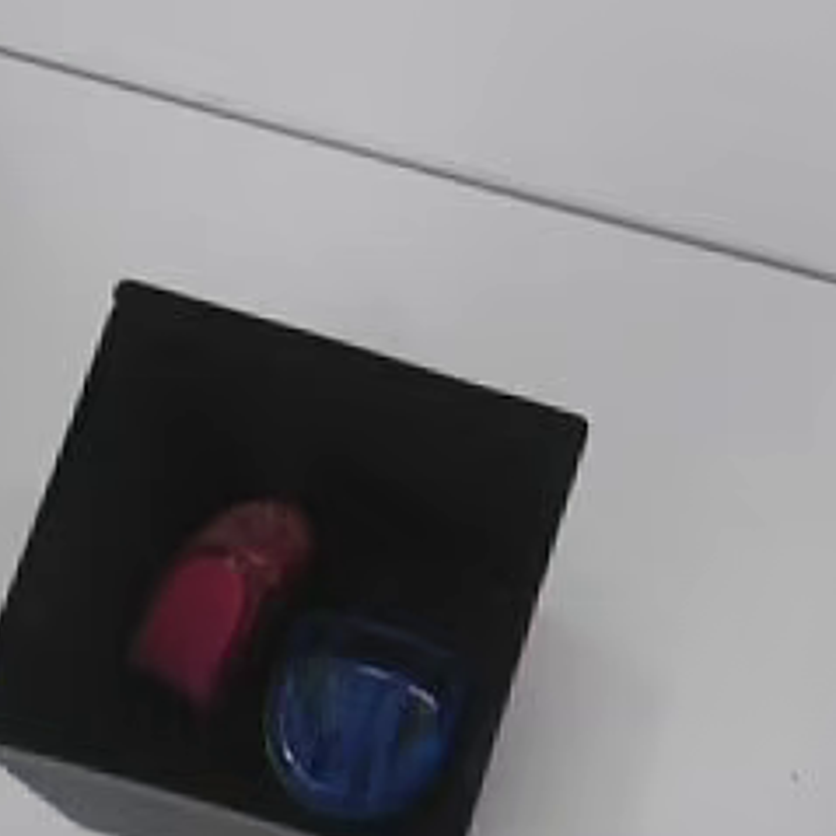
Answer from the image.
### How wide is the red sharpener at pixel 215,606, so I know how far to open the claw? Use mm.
Close to 17 mm.

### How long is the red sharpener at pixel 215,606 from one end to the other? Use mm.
Somewhere around 39 mm.

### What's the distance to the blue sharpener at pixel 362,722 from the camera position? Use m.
0.315 m.

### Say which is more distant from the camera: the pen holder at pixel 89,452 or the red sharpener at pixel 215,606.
The farther one is the red sharpener.

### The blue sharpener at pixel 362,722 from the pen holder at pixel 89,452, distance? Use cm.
About 9.0 cm, straight-line.

